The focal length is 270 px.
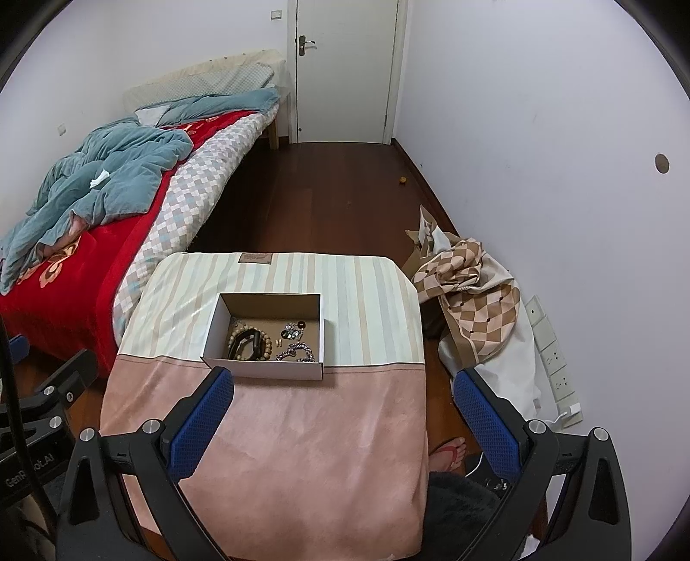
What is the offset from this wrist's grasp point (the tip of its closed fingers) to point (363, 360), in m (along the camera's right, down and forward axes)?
(0.034, 0.075, 0.304)

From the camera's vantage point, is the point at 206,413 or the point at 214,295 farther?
the point at 214,295

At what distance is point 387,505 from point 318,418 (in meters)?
0.17

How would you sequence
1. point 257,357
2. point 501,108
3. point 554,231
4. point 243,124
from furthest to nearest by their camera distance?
point 243,124, point 501,108, point 554,231, point 257,357

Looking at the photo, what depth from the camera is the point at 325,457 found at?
1.085ft

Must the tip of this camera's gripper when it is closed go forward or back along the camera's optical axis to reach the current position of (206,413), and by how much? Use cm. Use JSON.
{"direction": "back", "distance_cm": 4.7}

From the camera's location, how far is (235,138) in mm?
1062

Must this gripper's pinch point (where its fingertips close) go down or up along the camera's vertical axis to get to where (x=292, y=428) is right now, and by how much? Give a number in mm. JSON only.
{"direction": "down", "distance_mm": 165}

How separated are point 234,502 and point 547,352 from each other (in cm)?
89.9

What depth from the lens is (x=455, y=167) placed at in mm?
1201

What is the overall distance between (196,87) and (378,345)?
2.43 metres

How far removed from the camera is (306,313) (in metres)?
0.46

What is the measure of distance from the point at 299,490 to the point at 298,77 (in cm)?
249.5

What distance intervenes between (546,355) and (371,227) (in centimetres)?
105.3

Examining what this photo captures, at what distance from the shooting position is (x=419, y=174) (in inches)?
66.66

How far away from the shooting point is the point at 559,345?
596 mm

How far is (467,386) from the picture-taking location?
0.10 metres

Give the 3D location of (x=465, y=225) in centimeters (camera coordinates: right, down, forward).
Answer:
(60.9, -33.9, 119.3)

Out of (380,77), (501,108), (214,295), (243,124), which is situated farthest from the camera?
(380,77)

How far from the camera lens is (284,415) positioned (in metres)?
0.37

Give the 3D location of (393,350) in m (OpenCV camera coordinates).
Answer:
(0.087, 0.099, 0.447)

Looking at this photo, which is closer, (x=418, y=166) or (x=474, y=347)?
(x=474, y=347)

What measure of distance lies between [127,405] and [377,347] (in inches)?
18.65

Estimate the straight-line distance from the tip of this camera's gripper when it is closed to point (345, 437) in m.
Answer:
0.28

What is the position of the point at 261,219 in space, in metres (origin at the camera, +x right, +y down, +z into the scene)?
(-0.455, -0.408, 1.395)

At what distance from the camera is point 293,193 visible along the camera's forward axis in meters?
1.58

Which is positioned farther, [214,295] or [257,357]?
[214,295]
